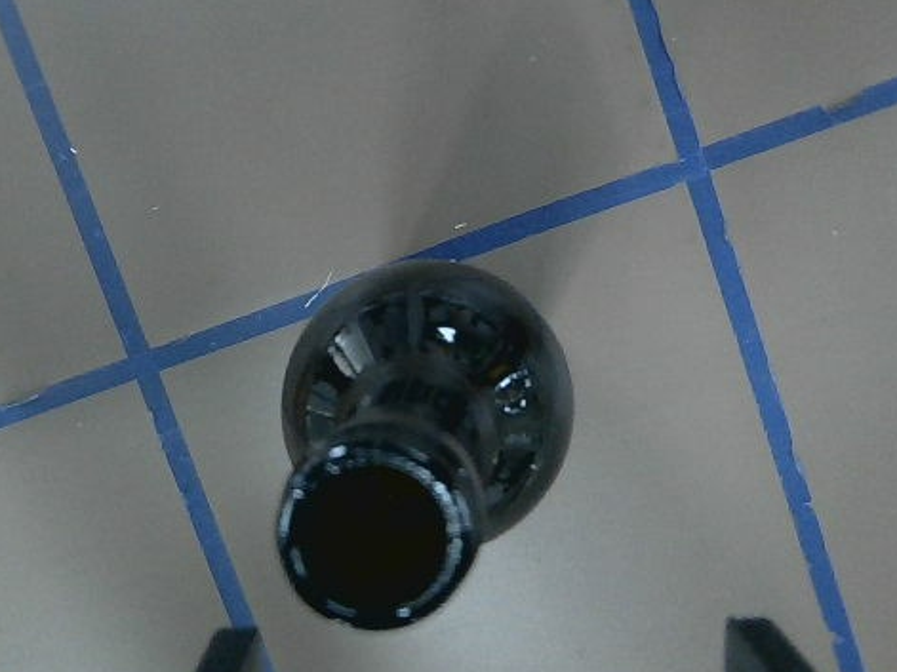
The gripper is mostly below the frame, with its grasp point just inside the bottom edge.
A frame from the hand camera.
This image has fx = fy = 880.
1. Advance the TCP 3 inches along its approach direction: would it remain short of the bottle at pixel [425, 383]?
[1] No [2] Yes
1
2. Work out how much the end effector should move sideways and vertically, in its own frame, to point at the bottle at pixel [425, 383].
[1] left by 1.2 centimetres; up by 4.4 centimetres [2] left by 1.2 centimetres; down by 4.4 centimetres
1
